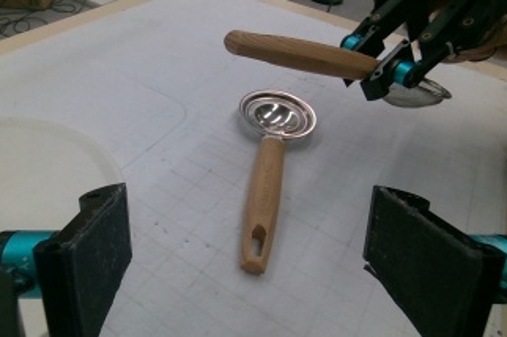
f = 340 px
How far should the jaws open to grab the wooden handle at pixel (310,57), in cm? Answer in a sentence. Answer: A gripper closing on the wooden handle at pixel (310,57) needs an opening of about 1.6 cm.
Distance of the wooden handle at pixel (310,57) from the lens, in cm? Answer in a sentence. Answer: The wooden handle at pixel (310,57) lies at roughly 20.6 cm from the camera.
